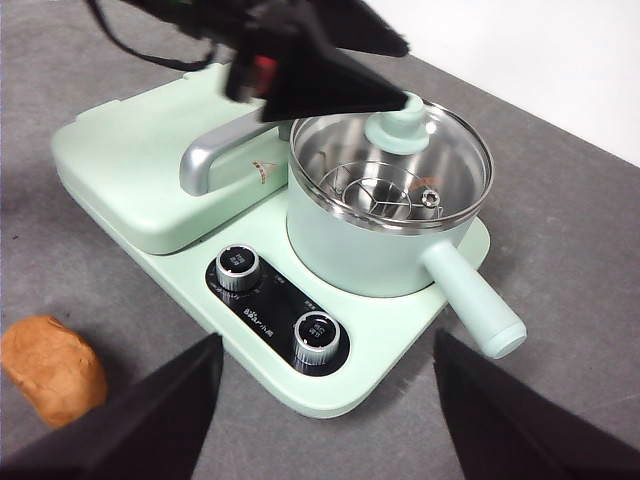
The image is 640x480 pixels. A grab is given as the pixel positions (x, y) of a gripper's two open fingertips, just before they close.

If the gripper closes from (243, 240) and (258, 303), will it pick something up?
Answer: Yes

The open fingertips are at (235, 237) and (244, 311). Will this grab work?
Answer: Yes

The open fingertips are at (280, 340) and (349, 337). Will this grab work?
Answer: Yes

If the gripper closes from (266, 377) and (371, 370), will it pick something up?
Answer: No

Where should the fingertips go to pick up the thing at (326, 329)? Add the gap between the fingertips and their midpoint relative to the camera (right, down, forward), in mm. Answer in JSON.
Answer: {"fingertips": [[279, 333], [352, 350]], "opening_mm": 54, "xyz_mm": [-9, 75, 328]}

